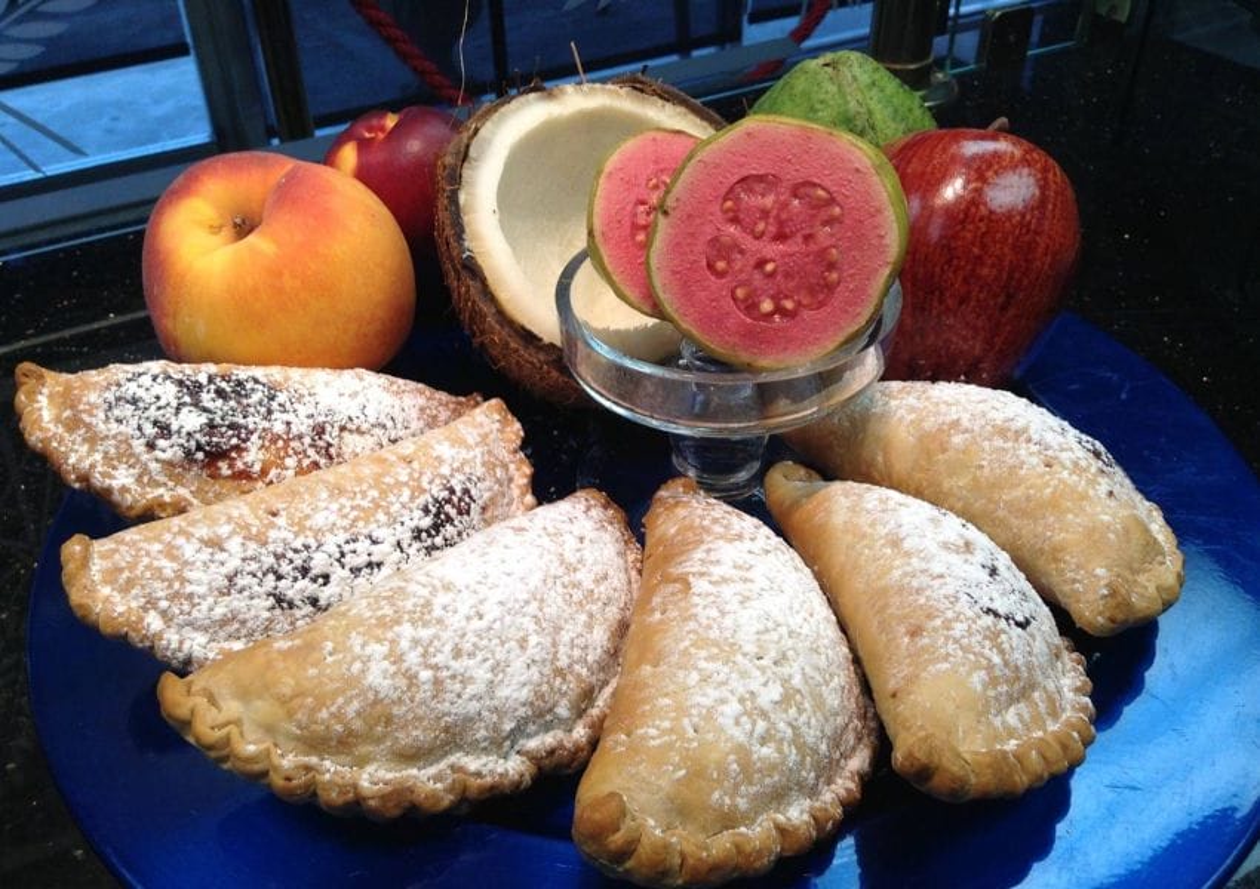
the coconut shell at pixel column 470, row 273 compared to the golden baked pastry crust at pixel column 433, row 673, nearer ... The golden baked pastry crust
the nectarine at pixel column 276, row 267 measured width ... 86 millimetres
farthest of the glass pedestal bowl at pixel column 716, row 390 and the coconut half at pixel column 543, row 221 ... The coconut half
